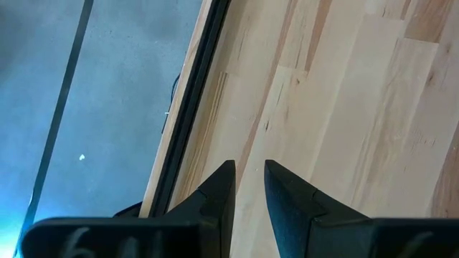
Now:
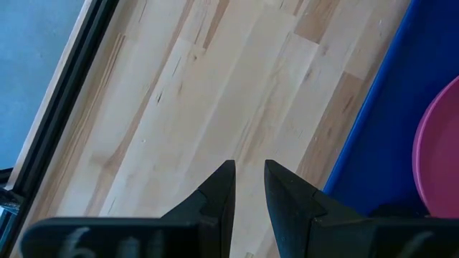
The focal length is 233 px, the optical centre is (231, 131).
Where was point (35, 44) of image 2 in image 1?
[118, 94]
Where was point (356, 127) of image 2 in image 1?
out of view
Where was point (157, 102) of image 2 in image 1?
[265, 130]
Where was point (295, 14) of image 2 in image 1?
[402, 18]
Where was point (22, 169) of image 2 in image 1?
[152, 205]
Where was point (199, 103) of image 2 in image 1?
[308, 126]
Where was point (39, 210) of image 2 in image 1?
hidden
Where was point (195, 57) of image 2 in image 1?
[298, 81]
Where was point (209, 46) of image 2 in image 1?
[310, 68]
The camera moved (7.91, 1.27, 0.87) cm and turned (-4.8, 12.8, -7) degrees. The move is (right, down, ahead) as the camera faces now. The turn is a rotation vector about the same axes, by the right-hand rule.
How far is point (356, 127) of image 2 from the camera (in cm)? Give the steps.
Same point in image 1: out of view, so can't triangulate
Depth ≈ 29.7 cm
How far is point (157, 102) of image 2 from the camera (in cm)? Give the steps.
Same point in image 1: (265, 130)
Lens distortion: small
With the camera's turn undone = (265, 130) rotated by (4.8, -12.8, 7) degrees = (214, 111)
Disparity in x = 214 − 157 = 57 px
Pixels from centre = 214 − 231 = -17 px
Depth = (focal length × move right − pixels from centre × move ahead) / disparity = (233 × 7.91 − (-17) × 0.87) / 57 = (1843.03 − (-14.79)) / 57 = 1857.82 / 57 = 32.6 cm
